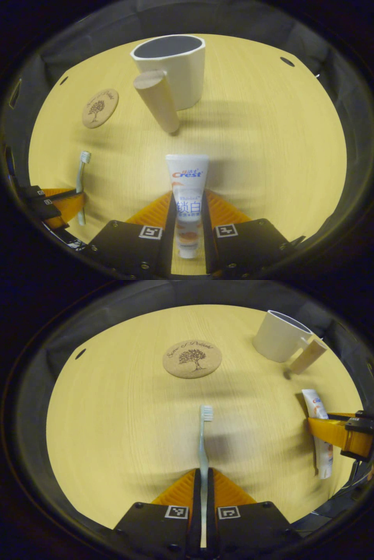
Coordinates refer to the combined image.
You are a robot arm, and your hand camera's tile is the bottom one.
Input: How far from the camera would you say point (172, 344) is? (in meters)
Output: 0.192m
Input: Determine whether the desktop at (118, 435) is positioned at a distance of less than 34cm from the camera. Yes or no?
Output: Yes
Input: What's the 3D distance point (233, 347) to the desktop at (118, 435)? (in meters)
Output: 0.254m
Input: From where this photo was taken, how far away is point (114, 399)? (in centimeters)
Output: 18.2cm
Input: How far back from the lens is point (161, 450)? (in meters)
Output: 0.157m
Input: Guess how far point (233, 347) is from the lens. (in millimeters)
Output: 177mm
